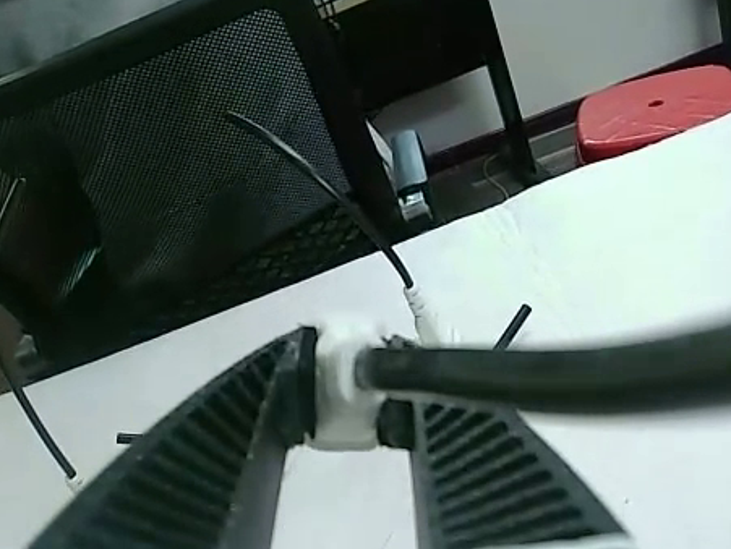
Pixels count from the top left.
nearer the camera? the point at column 127, row 543 or the white plastic plug at column 342, row 417
the point at column 127, row 543
nearer the camera? the point at column 38, row 149 or the point at column 253, row 306
the point at column 253, row 306
nearer the camera? the point at column 149, row 514 or the point at column 555, row 287
the point at column 149, row 514
nearer the camera? the point at column 572, row 522 or the point at column 564, row 287
the point at column 572, row 522
Kindly provide the distance between the white plastic plug at column 342, row 417 and the point at column 149, row 514.
42 millimetres
